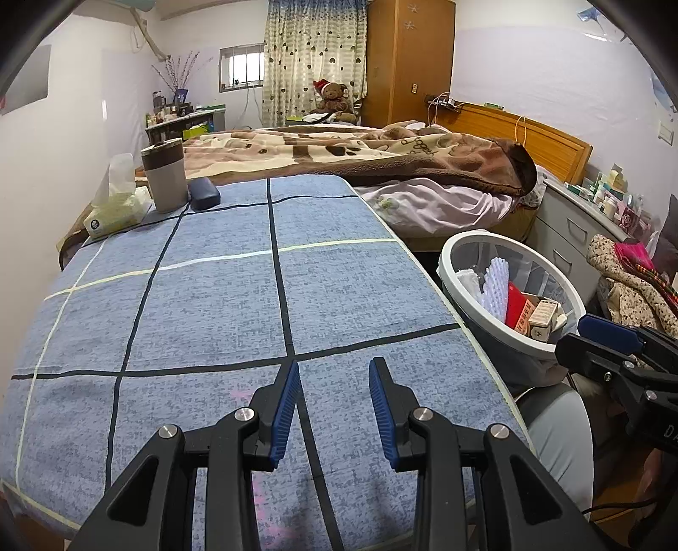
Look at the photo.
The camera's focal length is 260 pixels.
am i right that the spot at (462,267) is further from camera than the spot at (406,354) Yes.
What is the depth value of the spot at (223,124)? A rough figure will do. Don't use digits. Eighty inches.
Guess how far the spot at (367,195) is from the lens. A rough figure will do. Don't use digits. Twenty-five inches.
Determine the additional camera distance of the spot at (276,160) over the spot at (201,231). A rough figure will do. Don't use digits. Nineteen inches.
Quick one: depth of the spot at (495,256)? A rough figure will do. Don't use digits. Fifteen inches.
